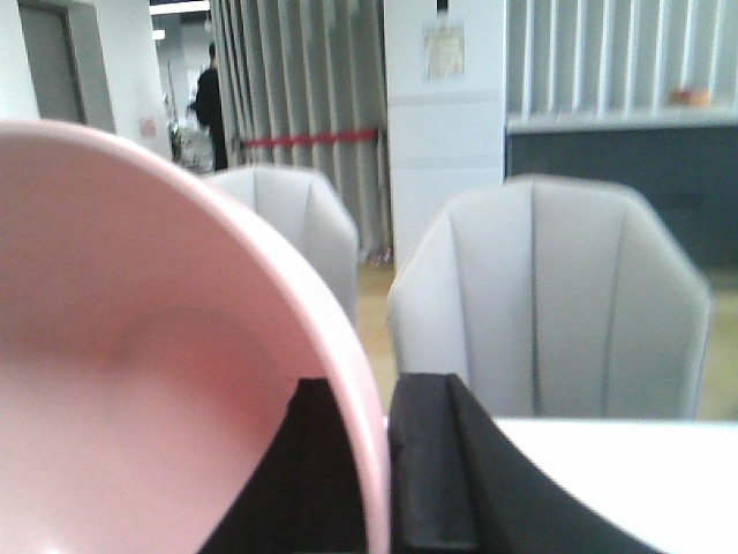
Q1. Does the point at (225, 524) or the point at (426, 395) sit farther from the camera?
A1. The point at (426, 395)

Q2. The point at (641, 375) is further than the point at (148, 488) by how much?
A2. ~728 mm

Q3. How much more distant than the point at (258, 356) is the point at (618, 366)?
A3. ~765 mm

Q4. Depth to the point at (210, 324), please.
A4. ~146 mm

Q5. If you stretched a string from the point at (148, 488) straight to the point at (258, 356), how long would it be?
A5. ~47 mm

